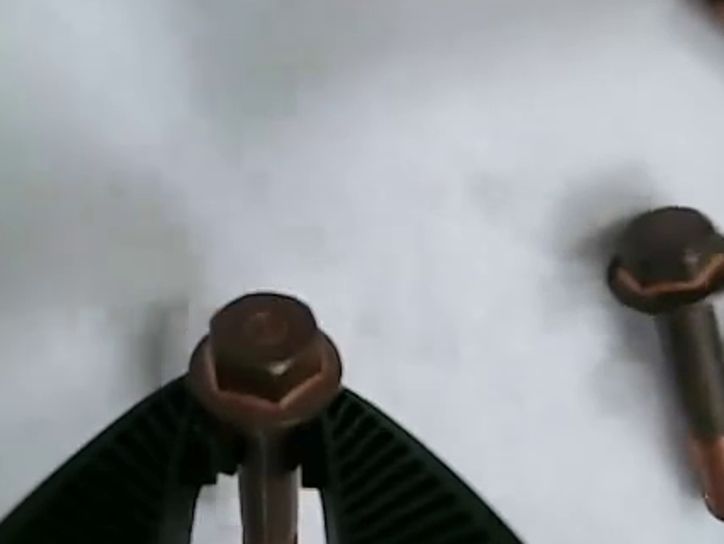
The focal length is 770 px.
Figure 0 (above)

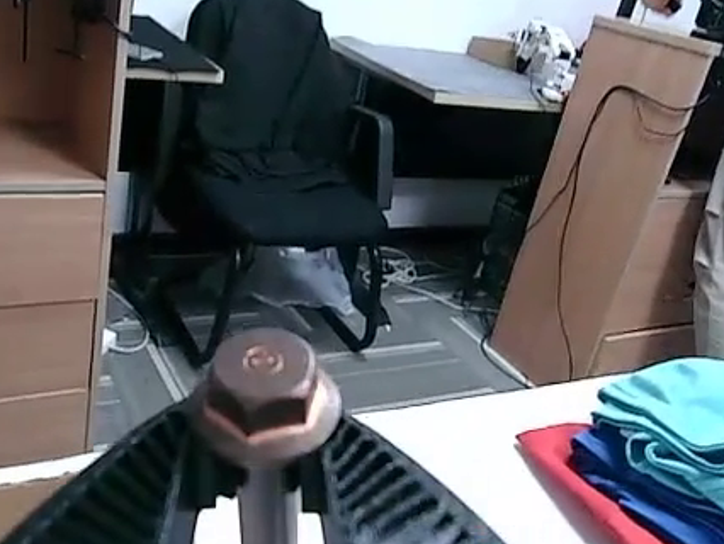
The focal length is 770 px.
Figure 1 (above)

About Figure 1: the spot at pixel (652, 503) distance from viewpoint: 51.3 centimetres
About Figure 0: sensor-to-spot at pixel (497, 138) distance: 13.4 centimetres
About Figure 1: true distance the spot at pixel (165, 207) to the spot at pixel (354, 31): 76.5 centimetres
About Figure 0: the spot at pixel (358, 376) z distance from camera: 15.4 centimetres
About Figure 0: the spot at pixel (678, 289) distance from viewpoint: 13.1 centimetres
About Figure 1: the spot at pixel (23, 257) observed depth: 113.7 centimetres
